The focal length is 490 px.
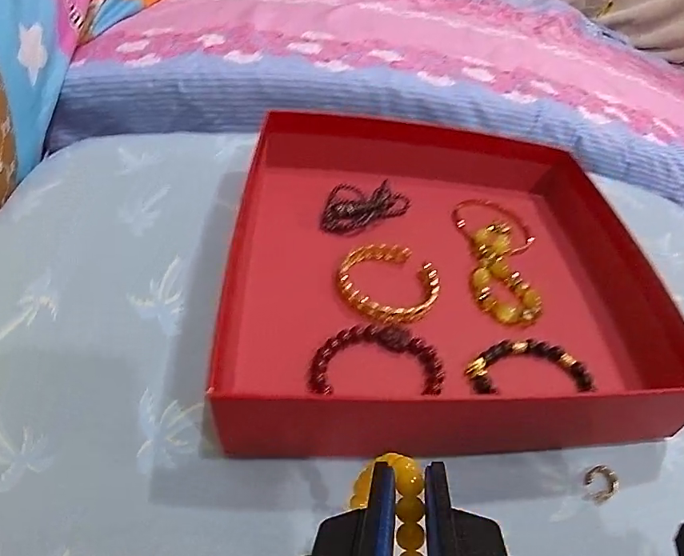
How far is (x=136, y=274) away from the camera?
27.5 centimetres

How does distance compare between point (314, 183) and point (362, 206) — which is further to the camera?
point (314, 183)

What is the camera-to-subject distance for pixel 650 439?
21.9 cm

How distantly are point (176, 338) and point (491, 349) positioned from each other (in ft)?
0.54

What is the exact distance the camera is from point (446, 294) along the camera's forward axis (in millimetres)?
286

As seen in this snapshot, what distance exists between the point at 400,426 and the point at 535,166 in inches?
10.80

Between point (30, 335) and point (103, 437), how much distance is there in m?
0.09

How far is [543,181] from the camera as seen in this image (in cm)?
38.0

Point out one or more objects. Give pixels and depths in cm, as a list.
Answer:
- gold cuff (389, 293): 28.2 cm

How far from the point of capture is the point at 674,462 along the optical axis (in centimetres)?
21.0

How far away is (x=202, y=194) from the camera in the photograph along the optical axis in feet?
1.12

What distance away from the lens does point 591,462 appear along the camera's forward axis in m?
0.21

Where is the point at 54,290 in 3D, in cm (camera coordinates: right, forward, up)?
(-17.3, 25.9, -0.2)

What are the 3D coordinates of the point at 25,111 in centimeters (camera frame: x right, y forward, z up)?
(-27.3, 34.1, 15.0)

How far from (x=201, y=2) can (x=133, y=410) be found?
641 millimetres

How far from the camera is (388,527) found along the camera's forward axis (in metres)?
0.09

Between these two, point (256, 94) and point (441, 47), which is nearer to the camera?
point (256, 94)

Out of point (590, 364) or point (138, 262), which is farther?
point (138, 262)
